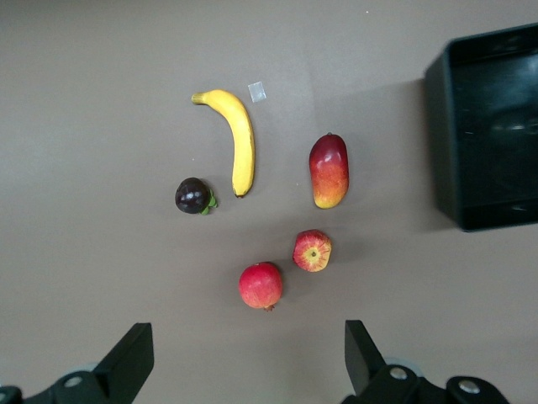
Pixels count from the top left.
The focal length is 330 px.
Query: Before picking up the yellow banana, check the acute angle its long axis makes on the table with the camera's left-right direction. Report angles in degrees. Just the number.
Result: 64
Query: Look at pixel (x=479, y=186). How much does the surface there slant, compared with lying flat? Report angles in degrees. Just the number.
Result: 1
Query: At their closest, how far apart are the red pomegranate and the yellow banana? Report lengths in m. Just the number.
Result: 0.12
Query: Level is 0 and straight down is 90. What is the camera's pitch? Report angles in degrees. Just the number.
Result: 79
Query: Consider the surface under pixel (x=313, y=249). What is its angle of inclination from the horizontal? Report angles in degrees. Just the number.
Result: 15
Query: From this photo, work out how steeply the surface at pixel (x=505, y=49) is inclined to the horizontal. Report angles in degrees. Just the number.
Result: 81
